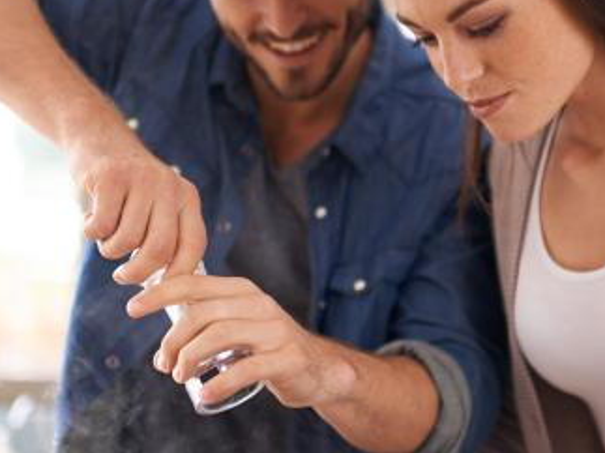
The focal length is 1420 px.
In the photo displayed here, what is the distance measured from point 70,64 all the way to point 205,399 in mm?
463

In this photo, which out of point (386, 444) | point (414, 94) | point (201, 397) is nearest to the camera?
point (201, 397)

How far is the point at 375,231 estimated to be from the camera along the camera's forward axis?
1.44m

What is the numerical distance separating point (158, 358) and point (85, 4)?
0.64 meters

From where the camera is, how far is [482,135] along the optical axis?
1.43 m

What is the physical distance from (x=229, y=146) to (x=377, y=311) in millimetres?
241

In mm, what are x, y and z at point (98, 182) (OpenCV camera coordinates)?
(-149, -32, 1040)

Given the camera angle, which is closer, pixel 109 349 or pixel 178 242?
pixel 178 242

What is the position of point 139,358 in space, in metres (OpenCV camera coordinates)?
(-0.17, 0.13, 1.46)

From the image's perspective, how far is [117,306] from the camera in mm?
1466

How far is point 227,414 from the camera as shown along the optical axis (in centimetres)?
146

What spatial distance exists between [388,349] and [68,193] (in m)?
2.32

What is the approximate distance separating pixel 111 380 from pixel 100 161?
45 centimetres

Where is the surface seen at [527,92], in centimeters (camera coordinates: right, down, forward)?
(19, -11, 121)

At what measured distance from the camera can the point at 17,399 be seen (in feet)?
10.8

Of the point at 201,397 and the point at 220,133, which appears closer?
the point at 201,397

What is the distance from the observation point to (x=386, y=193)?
57.0 inches

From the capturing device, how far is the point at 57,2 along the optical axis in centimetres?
151

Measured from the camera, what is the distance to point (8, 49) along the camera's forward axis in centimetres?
135

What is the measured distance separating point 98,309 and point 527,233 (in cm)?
45

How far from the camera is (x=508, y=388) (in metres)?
1.40

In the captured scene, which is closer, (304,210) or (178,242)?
(178,242)

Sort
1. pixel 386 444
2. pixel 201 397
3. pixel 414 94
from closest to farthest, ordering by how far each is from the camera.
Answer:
1. pixel 201 397
2. pixel 386 444
3. pixel 414 94
